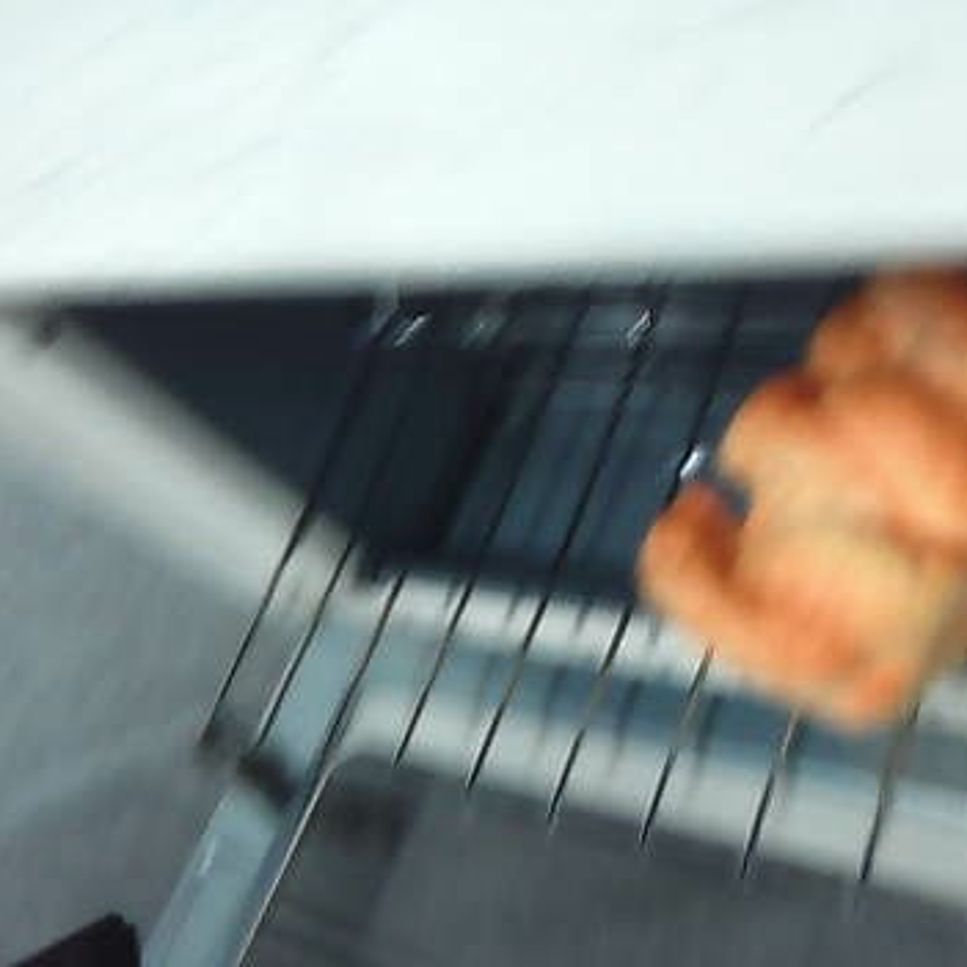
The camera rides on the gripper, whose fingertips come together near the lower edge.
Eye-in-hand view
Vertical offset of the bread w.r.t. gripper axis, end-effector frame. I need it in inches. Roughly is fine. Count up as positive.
1

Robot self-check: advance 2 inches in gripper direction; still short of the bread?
yes

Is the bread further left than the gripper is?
no

